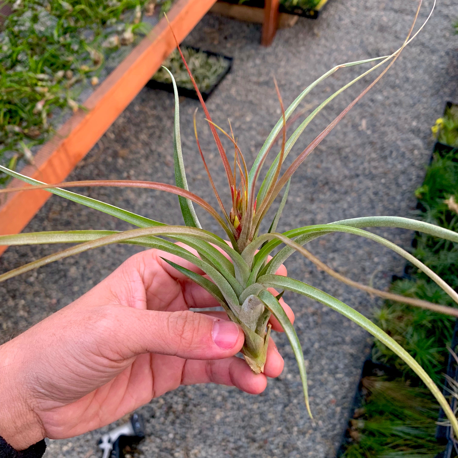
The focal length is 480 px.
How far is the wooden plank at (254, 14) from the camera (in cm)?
80.5
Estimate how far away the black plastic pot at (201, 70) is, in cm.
68.1
